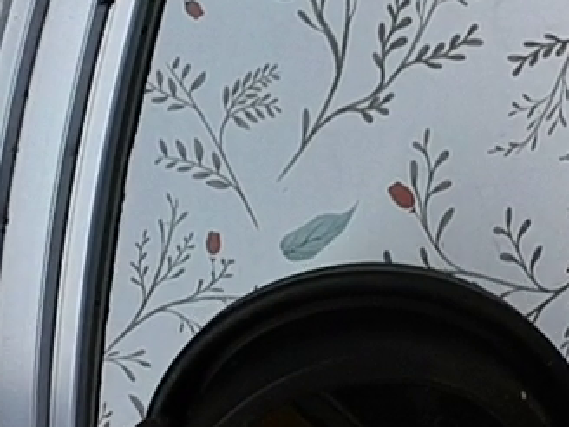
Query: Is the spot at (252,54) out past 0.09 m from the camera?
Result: Yep.
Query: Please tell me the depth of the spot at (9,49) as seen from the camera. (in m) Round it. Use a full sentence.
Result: In this image, the depth of the spot at (9,49) is roughly 0.22 m.
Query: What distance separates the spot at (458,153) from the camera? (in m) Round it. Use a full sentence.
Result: The camera is separated from the spot at (458,153) by 0.20 m.
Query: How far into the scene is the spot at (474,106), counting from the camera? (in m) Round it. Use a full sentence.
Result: By my estimate, the spot at (474,106) is 0.20 m from the camera.
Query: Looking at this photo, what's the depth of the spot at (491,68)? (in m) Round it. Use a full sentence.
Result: The spot at (491,68) has a depth from the camera of 0.20 m.
